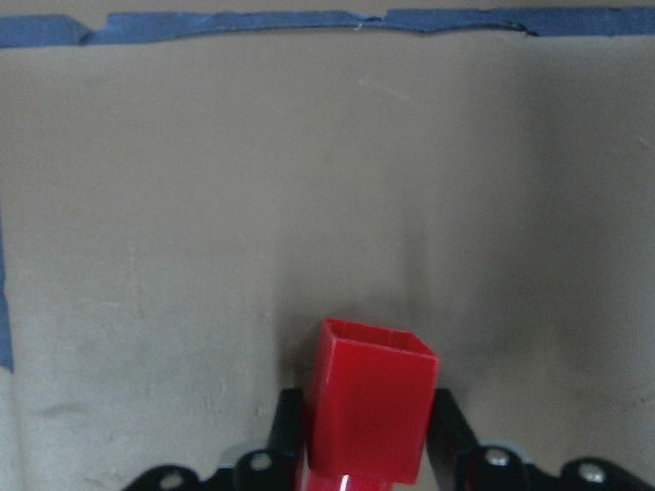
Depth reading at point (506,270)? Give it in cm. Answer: 16.6 centimeters
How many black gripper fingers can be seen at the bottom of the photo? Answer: There are two black gripper fingers.
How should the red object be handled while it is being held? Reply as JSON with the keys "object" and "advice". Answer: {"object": "red object", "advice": "Grip it evenly on opposite sides with light pressure, since it looks hollow and could be squeezed out of shape."}
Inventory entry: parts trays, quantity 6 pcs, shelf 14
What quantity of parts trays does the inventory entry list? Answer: The entry lists 6 pcs of parts trays.
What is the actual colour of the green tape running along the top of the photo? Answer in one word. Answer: Blue
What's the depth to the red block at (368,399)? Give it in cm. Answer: 13.1 centimeters
